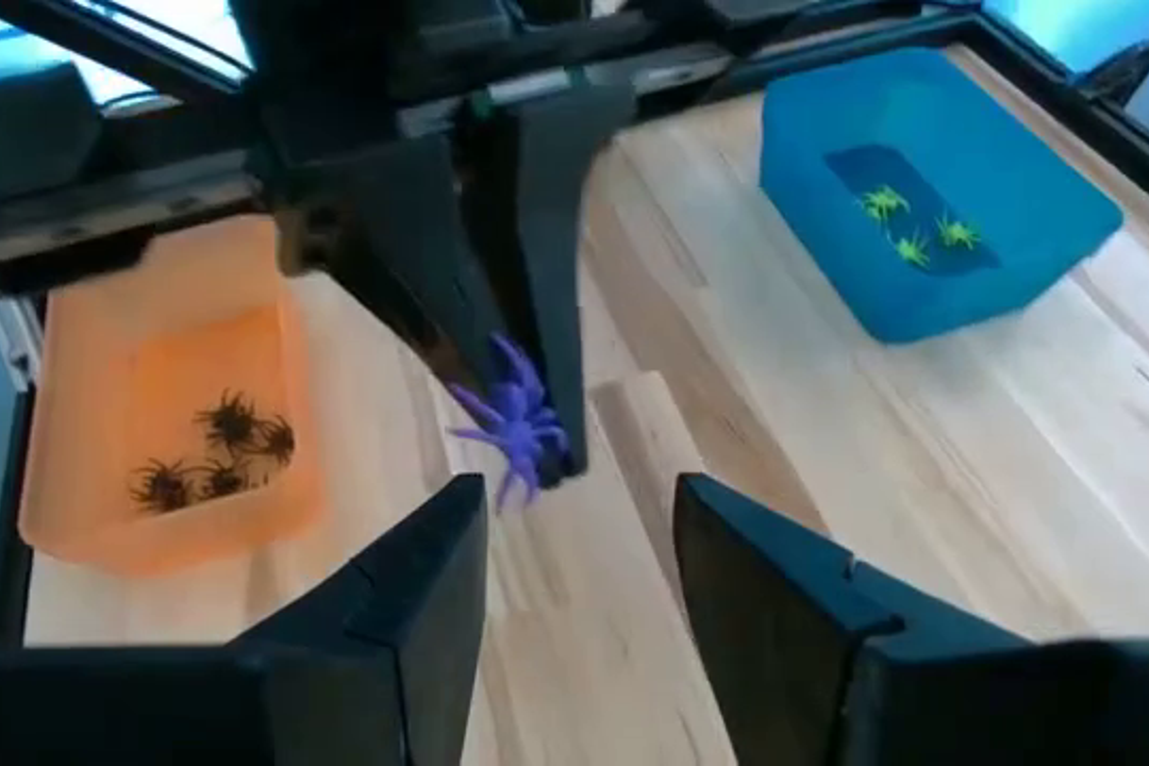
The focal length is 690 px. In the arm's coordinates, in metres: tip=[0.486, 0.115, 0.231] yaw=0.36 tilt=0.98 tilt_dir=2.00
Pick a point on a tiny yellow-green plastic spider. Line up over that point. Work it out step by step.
Tiny yellow-green plastic spider: pixel (960, 235)
Where the gripper would land: (609, 735)
Offset right in the picture ≈ 0.249 m
Offset up in the picture ≈ 0.289 m
Picture right, in the arm's axes = (cos(yaw), sin(yaw)) = (cos(0.36), sin(0.36)) = (0.936, 0.352)
Picture up, in the arm's axes = (-sin(yaw), cos(yaw)) = (-0.352, 0.936)
Move = offset right × picture right + offset up × picture up = 0.249 × (0.936, 0.352) + 0.289 × (-0.352, 0.936) = (0.131, 0.358) m
New position = tip + move = (0.486, 0.115) + (0.131, 0.358) = (0.617, 0.473) m
Length of the move = √(0.131² + 0.358²) = 0.381 m
Lined up to begin with (within 0.02 m)? 0.381 ≥ 0.02, so no
